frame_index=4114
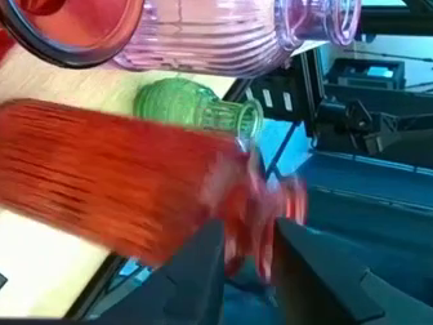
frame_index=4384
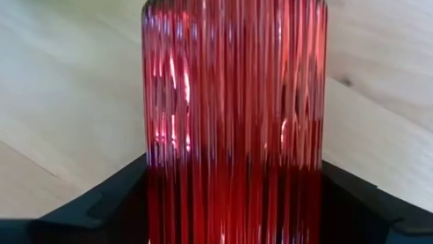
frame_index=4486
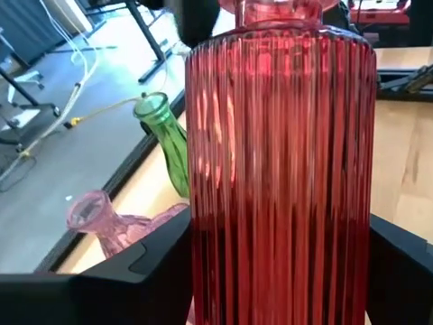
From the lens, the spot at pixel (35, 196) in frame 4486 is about 243.2 centimetres away.
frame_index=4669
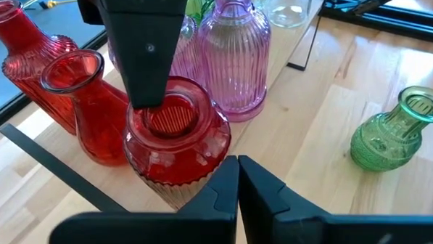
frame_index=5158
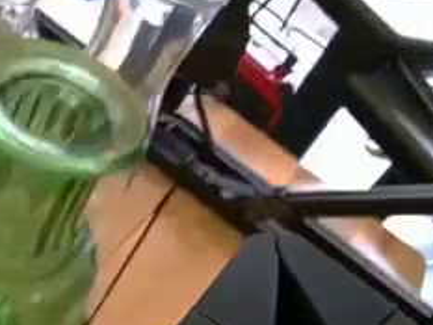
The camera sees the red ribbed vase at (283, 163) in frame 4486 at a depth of 6.6 centimetres.
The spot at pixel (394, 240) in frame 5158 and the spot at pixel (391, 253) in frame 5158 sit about 2.7 centimetres from each other.
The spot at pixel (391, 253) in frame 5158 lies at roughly 68.5 centimetres from the camera.
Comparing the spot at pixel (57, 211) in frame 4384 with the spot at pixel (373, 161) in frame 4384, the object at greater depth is the spot at pixel (373, 161) in frame 4384.
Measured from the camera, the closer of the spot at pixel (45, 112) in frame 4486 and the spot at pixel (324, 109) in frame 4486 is the spot at pixel (324, 109) in frame 4486.
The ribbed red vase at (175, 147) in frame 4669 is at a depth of 10.6 centimetres.
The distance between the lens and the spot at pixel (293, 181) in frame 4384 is 7.1 centimetres.
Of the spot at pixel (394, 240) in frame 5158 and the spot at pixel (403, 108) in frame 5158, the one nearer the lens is the spot at pixel (394, 240) in frame 5158.
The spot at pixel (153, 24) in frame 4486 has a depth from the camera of 356.5 centimetres.
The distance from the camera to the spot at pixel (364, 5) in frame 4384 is 9.8 centimetres.
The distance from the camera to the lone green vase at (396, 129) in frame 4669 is 28.3 centimetres.
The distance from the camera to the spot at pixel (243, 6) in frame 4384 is 6.4 centimetres.
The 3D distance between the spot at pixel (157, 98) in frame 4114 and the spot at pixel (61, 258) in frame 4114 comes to 19.2 centimetres.
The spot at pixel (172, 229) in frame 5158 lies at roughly 54.9 centimetres from the camera.
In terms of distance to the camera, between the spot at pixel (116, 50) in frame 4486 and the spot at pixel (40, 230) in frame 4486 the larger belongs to the spot at pixel (116, 50) in frame 4486.
